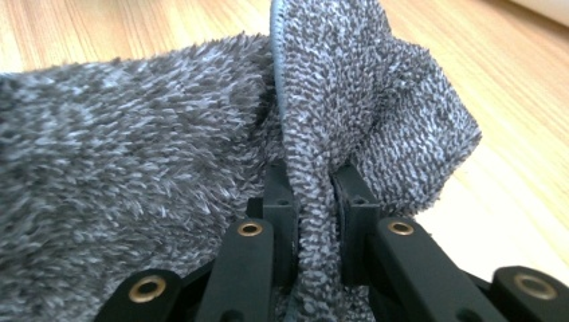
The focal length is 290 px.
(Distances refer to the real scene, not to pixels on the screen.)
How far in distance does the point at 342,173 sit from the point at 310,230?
21 millimetres

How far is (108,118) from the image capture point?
9.4cm

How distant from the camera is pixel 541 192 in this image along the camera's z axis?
13.2 centimetres

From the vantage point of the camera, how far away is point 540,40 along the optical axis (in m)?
0.167

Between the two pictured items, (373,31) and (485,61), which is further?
(485,61)

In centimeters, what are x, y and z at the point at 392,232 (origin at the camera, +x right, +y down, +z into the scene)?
(2.5, 1.7, 6.7)

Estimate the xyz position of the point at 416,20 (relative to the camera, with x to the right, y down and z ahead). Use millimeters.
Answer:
(77, -81, 168)

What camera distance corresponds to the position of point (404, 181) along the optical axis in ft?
0.307

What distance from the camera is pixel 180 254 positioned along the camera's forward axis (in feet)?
0.299

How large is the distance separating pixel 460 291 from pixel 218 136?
0.247ft

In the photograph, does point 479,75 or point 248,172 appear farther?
point 479,75

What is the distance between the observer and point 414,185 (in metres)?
0.093

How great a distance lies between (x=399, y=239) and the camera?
2.53 inches

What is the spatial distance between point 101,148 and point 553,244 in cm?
17.9

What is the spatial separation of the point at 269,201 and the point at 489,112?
0.132m

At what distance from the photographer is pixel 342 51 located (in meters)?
0.088

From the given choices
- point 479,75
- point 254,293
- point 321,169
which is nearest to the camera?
point 254,293
